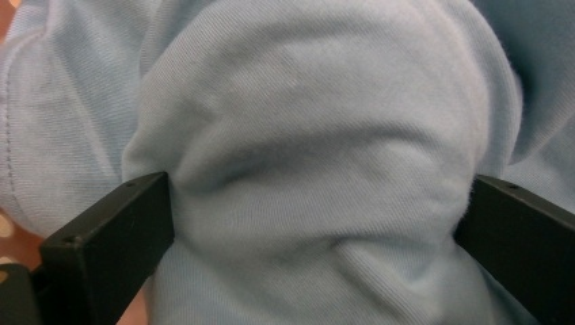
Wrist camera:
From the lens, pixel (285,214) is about 0.07 m away.
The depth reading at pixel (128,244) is 0.07 m.
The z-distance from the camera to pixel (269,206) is 0.07 m.
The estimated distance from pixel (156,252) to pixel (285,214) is 0.04 m.
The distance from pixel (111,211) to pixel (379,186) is 0.06 m.
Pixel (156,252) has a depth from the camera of 0.08 m.
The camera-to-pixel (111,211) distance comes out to 0.06 m.
